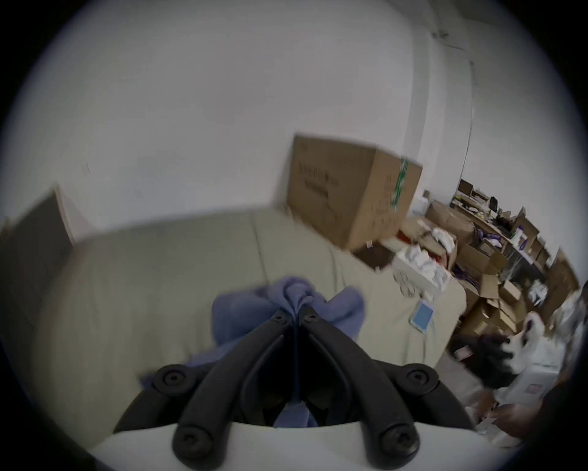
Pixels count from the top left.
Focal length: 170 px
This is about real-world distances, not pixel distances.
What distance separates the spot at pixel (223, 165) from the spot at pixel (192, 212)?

around 317 mm

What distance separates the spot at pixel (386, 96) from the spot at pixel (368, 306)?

around 1734 mm

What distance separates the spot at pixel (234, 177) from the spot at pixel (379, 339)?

around 1010 mm

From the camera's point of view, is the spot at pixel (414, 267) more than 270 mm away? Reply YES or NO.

YES

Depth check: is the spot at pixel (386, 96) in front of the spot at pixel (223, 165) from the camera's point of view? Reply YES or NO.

NO

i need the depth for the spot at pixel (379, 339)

around 383 mm

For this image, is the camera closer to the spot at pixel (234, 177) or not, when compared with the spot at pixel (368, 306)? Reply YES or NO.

NO

